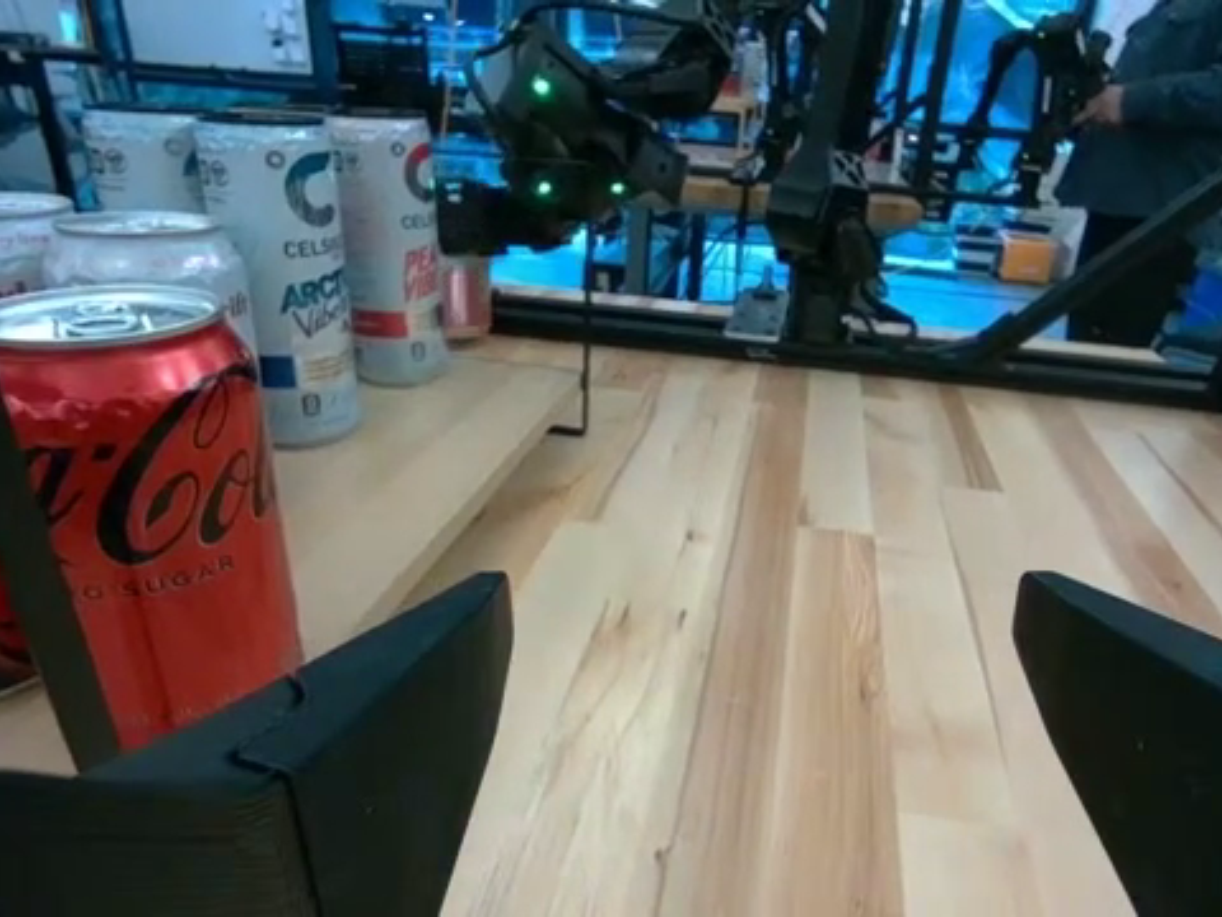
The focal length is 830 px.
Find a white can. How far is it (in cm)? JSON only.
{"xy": [266, 151], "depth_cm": 36.1}
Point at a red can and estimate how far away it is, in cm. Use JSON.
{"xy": [118, 357], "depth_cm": 19.4}
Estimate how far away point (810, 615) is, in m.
0.400
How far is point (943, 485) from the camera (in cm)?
55.0
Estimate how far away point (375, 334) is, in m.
0.484
